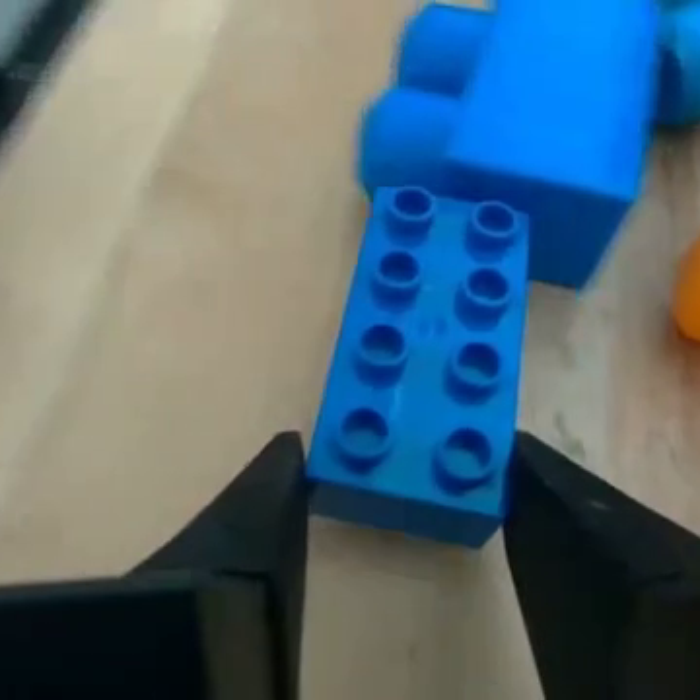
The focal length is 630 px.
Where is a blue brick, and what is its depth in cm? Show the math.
Pixel: (413, 436)
Edge pixels: (338, 346), (517, 381)
Apparent size = sqrt((517 - 338)^2 + (381 - 346)^2) = 182 px
Actual size: about 3.1 cm
Distance from the camera = focal length * actual size / apparent size = 630 * 3.1 / 182 = 10.7 cm
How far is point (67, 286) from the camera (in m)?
0.15
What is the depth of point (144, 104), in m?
0.17
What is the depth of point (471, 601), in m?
0.11
